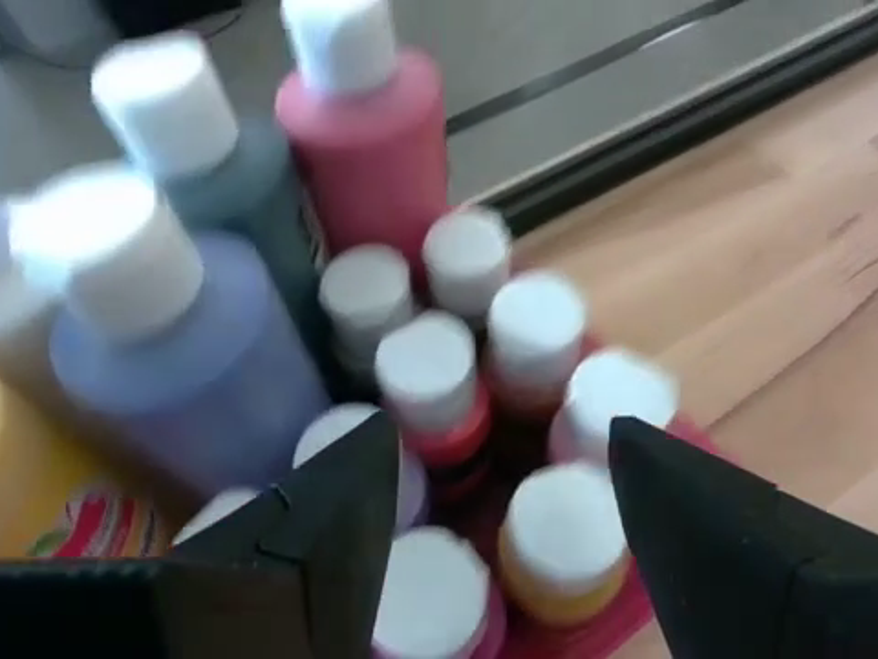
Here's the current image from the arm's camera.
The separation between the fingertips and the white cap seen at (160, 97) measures 4.2 inches.
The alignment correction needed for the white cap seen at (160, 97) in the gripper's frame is 3.0 inches to the left and 2.4 inches up.
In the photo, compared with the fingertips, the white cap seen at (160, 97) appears higher.
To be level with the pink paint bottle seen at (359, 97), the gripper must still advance 3.2 inches.
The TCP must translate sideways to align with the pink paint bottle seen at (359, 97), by 1.4 inches to the left.
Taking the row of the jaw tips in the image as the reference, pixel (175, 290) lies above it.
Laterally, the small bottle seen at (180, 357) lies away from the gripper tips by 2.6 inches to the left.
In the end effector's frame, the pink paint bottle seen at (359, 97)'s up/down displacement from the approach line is 2.4 inches up.
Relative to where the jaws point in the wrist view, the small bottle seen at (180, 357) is 0.4 inches up.
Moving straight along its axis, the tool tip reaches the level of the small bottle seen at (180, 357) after 0.6 inches.
